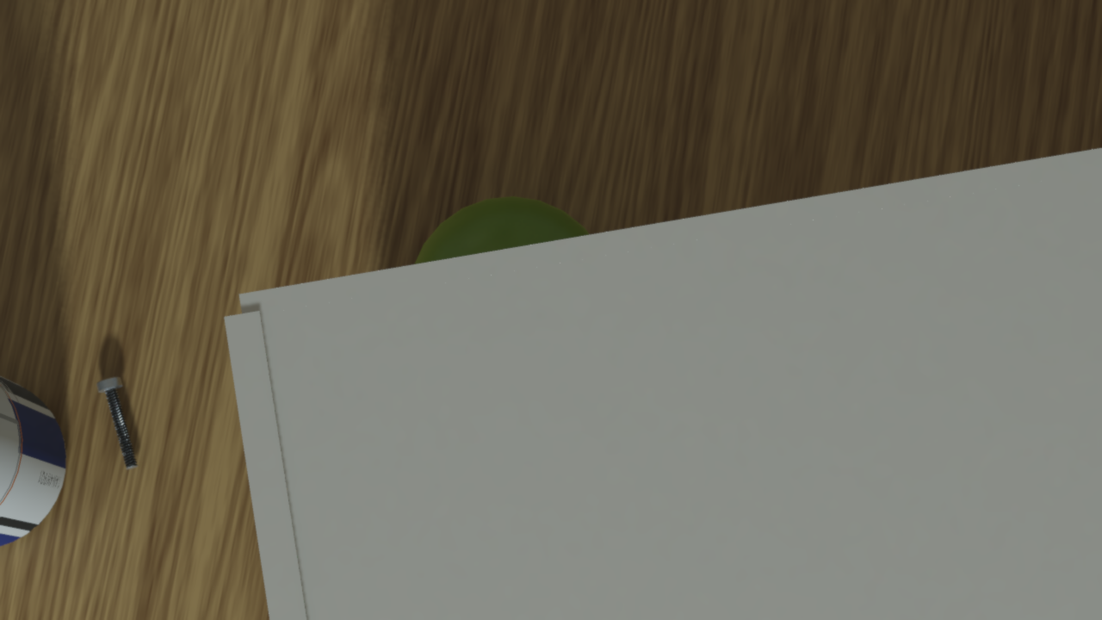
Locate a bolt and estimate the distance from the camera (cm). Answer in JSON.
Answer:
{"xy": [118, 418], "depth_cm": 65.2}

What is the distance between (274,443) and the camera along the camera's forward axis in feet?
1.160

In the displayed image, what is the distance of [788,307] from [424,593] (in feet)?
0.255

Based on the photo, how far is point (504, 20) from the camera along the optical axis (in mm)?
677

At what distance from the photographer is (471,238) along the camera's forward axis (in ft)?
2.011

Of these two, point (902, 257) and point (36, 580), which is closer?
point (902, 257)

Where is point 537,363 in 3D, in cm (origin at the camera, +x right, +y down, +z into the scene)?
(-0.2, 0.9, 35.6)

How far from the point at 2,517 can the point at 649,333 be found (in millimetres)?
308

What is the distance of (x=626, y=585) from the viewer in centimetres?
35.1

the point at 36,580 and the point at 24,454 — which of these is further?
the point at 36,580

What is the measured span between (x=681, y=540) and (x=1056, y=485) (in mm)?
64

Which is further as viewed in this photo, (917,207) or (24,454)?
(24,454)

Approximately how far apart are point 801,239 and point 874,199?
14 millimetres

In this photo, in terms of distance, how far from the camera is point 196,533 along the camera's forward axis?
25.65 inches

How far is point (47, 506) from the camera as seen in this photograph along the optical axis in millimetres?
642

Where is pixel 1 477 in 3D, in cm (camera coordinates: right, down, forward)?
(-15.1, 4.6, 58.0)

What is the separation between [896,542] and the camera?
35.2cm

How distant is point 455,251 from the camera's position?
61.3cm
